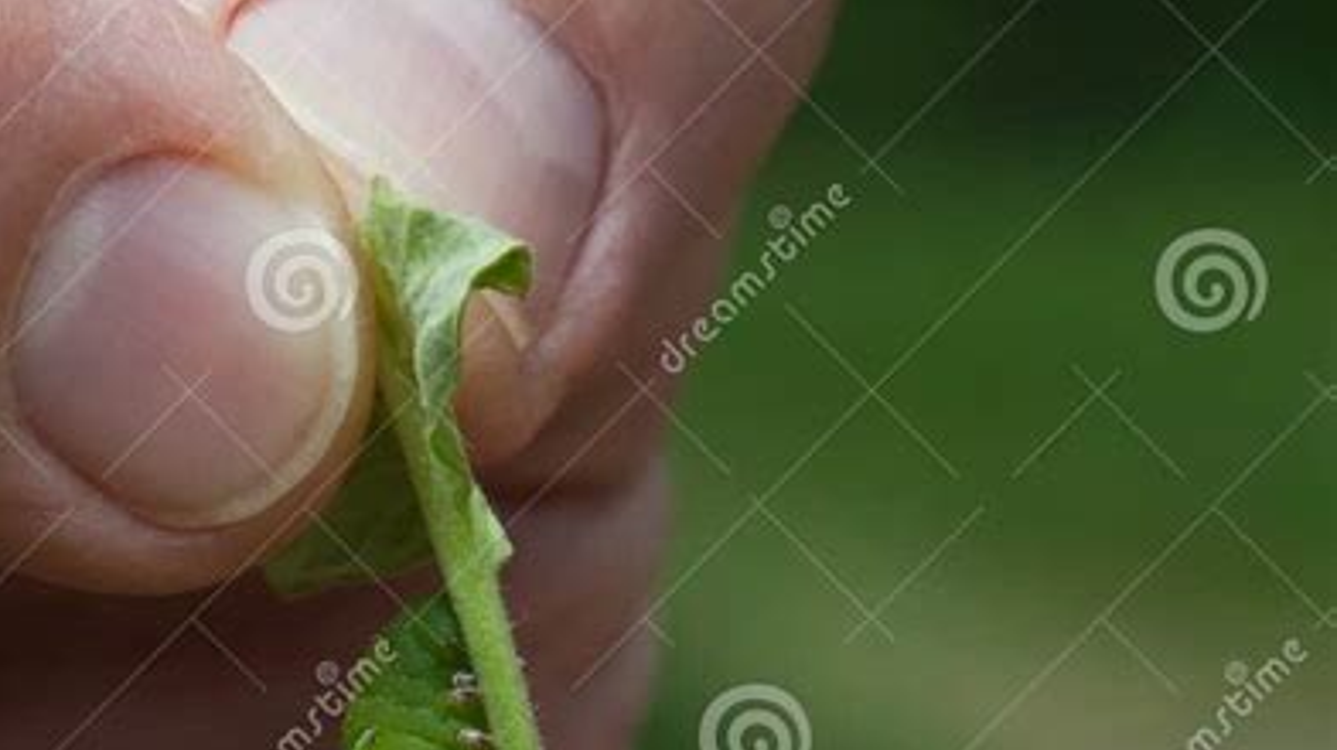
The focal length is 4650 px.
- what is distance of the green leaf at (421, 400) to the camera
1) 8.1 in 2) 4.6 in
- 1) 8.1 in
